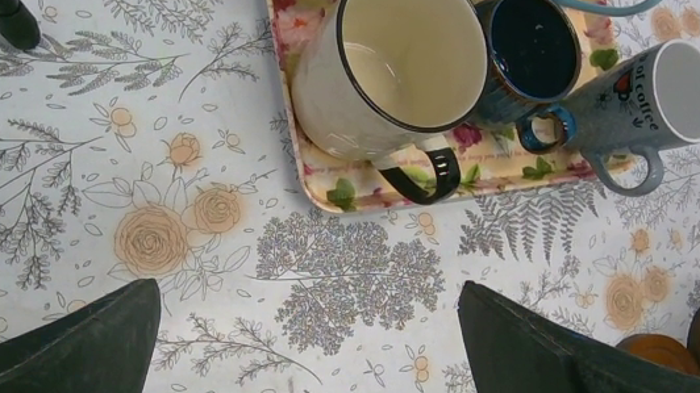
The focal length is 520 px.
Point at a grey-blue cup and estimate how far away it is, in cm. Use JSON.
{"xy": [654, 103], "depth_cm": 31.5}
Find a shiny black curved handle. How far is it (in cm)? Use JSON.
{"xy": [444, 158], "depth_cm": 26.6}
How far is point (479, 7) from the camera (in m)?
0.32
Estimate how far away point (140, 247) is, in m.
0.28
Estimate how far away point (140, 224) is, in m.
0.28
